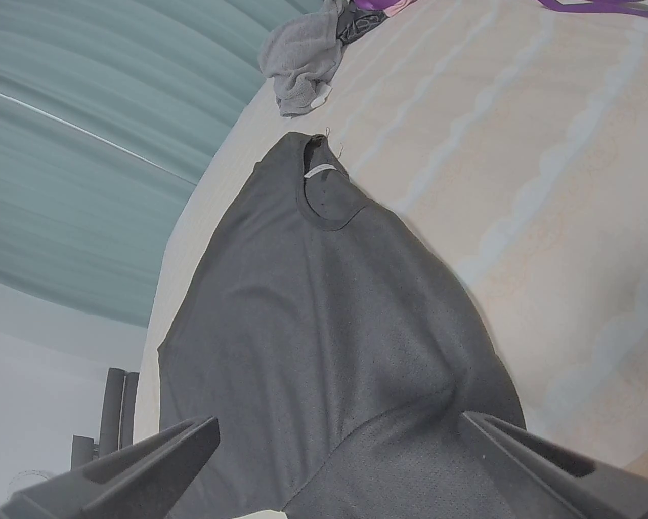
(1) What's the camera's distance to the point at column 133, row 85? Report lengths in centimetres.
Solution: Roughly 112.8 centimetres.
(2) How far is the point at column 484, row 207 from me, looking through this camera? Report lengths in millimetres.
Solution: Roughly 136 millimetres.
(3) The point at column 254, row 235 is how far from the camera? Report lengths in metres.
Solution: Roughly 0.349 metres.
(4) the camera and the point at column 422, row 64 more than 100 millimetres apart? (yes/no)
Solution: Yes.
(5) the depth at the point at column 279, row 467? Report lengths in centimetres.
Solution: Roughly 16.3 centimetres.
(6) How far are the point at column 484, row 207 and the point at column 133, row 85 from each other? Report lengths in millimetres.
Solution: Roughly 1789 millimetres.
